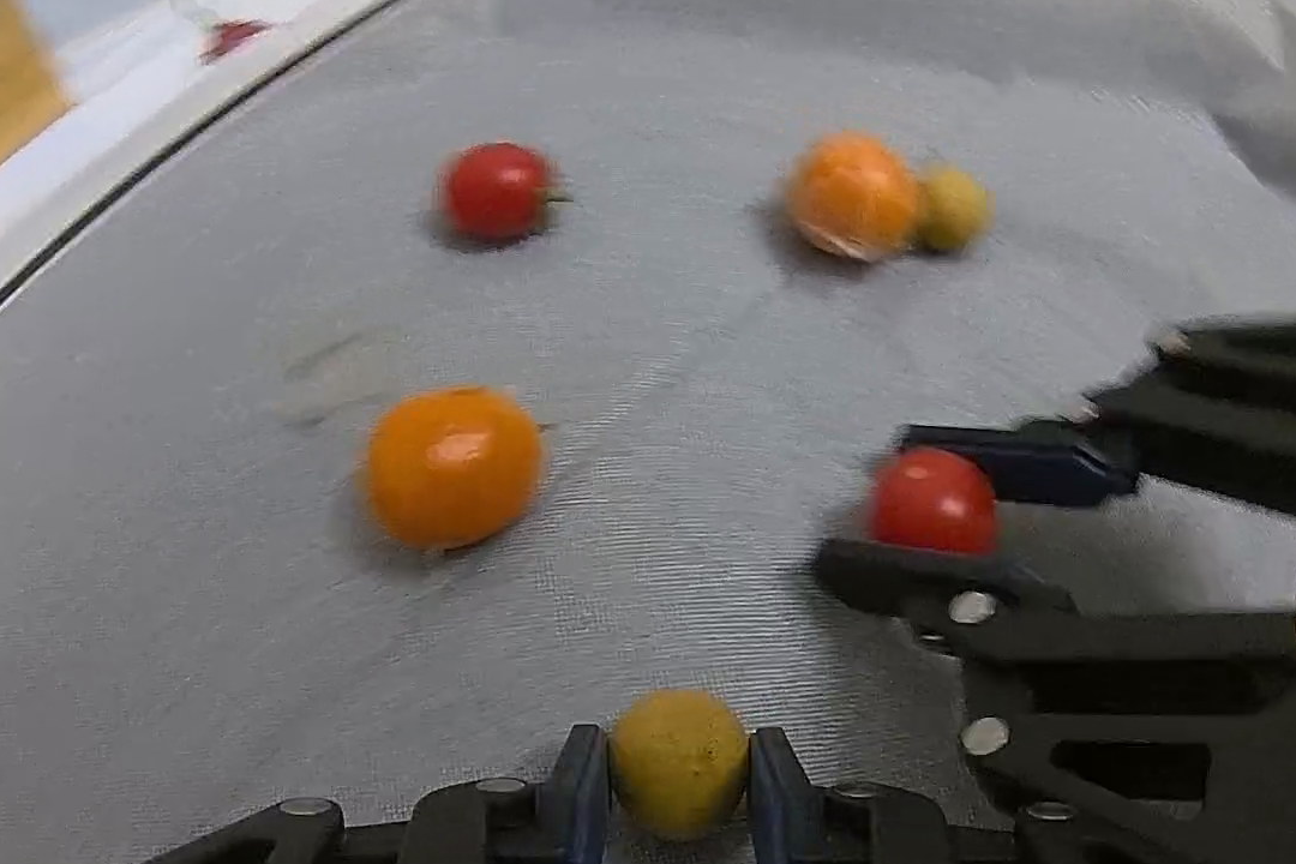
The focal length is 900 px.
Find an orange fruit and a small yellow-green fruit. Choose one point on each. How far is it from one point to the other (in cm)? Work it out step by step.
Orange fruit: pixel (451, 469), depth ≈ 18.1 cm
Small yellow-green fruit: pixel (678, 745), depth ≈ 14.2 cm
Difference in the image plane ≈ 6.7 cm
Depth difference = 18.1 - 14.2 = 3.9 cm
Distance = √(difference in the image plane² + depth difference²) = √(6.7² + 3.9²) = 7.8 cm
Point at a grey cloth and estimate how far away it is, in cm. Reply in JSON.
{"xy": [84, 604], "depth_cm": 18.3}
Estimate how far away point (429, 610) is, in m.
0.186
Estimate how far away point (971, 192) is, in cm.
24.6
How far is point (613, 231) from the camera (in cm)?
24.9
